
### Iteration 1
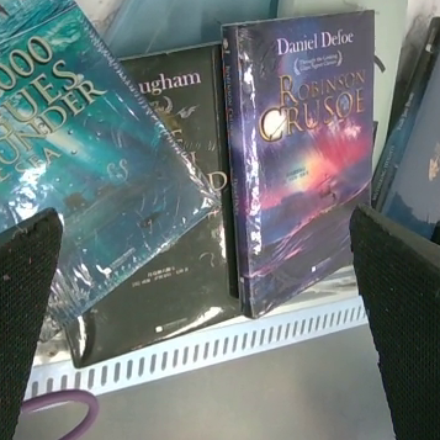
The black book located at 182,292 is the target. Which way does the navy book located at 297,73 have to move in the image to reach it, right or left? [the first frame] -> left
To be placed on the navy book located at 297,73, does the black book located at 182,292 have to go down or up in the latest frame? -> up

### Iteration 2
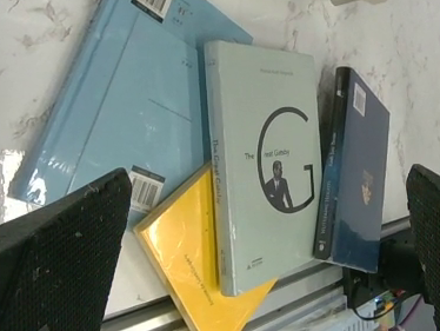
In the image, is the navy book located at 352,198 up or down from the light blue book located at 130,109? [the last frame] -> down
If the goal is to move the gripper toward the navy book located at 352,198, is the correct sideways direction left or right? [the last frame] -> right
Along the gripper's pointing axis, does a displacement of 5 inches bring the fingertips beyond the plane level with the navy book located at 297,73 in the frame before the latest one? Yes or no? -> No.
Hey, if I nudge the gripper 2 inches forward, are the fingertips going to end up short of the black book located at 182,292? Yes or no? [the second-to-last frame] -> Yes.
